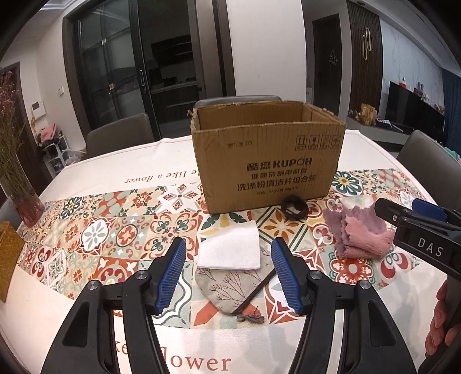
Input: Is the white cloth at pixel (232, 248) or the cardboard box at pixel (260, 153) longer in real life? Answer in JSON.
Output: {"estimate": "cardboard box"}
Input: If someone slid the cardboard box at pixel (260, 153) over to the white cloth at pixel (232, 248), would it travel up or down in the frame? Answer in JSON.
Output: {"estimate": "down"}
